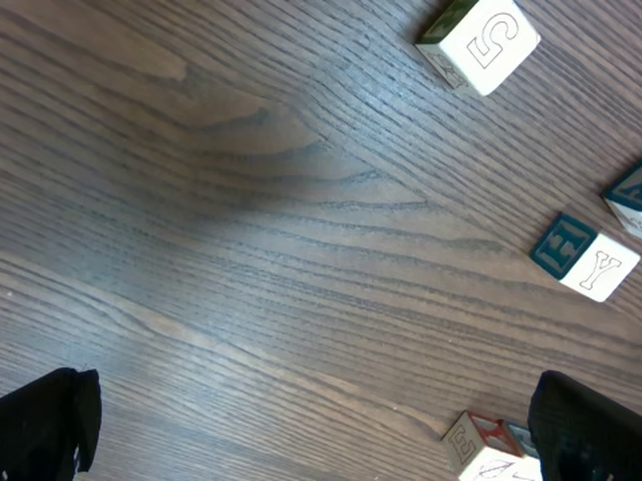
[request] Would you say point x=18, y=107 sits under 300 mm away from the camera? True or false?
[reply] true
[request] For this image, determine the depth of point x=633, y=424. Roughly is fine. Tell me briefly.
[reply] Close to 70 mm.
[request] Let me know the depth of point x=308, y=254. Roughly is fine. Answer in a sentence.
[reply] The depth is 229 mm.
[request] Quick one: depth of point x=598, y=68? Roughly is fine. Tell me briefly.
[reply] Maybe 212 mm.
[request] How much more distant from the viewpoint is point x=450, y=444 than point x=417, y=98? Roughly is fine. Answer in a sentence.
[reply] The gap is 81 mm.
